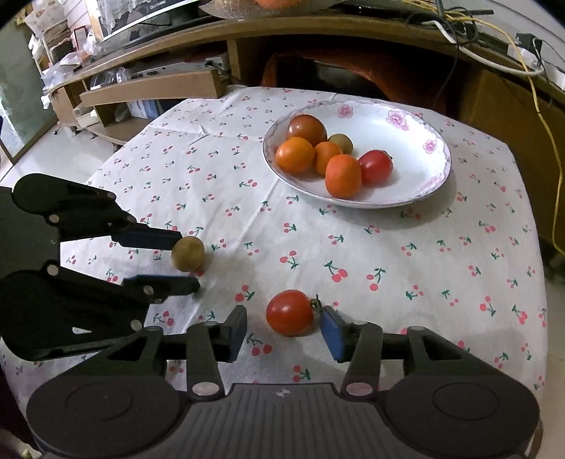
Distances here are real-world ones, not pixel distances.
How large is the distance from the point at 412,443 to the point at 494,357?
0.519 feet

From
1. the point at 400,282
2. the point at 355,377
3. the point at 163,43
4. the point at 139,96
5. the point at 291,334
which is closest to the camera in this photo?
the point at 355,377

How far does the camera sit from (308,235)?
0.211 meters

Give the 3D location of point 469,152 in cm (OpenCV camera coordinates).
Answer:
(23.0, -12.0, 25.0)

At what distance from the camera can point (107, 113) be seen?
73.4 centimetres

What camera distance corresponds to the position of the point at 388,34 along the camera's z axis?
0.801 ft

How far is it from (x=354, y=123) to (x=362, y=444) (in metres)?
0.312

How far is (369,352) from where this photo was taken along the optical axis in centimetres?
7.5

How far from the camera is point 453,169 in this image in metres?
0.236

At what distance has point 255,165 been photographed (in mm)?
273

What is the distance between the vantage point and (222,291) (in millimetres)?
191

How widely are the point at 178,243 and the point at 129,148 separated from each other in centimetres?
27.1

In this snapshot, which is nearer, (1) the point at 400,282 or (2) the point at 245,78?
(1) the point at 400,282

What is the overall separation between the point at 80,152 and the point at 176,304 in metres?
1.432

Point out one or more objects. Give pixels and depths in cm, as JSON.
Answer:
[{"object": "tomato", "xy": [290, 313], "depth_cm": 13.9}, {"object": "kiwi", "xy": [188, 253], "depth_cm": 18.8}]

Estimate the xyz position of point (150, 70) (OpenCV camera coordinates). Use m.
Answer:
(-0.324, -0.431, 0.463)

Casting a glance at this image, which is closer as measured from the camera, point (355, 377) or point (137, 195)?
point (355, 377)

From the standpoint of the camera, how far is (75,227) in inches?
5.15
